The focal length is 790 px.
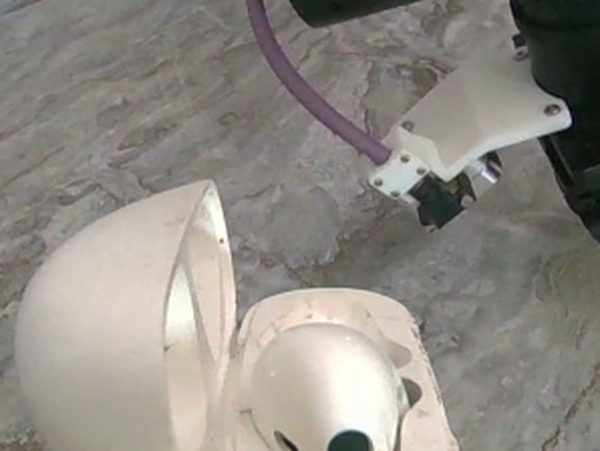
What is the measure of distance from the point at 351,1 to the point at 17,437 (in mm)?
222

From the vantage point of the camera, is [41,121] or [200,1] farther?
[200,1]

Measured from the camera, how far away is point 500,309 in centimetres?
35.6

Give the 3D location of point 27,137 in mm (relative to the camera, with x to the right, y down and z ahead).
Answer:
(-173, -56, 501)

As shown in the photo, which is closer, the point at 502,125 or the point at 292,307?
the point at 292,307

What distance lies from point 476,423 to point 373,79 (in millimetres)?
267

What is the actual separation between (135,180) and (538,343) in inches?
9.55

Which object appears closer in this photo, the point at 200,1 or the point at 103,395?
the point at 103,395

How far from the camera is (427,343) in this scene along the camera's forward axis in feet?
1.132

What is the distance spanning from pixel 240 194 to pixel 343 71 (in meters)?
0.138

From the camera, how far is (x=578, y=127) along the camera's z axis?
0.887 ft

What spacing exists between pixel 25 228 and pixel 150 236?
1.285ft

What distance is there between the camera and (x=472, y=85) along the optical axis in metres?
0.291

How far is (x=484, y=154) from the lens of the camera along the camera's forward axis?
279 millimetres

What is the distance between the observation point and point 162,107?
1.678ft

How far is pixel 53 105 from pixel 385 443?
50.4cm

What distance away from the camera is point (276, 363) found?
66mm

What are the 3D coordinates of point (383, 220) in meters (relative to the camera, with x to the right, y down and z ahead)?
(0.043, -0.003, 0.409)

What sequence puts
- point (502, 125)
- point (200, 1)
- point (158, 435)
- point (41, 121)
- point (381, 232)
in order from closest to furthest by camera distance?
1. point (158, 435)
2. point (502, 125)
3. point (381, 232)
4. point (41, 121)
5. point (200, 1)

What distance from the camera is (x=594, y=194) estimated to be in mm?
276

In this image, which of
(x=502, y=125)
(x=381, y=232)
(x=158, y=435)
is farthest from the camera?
(x=381, y=232)

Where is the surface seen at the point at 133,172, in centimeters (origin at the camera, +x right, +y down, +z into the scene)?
(-9.7, -3.1, 46.2)

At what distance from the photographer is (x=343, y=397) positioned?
0.204 feet
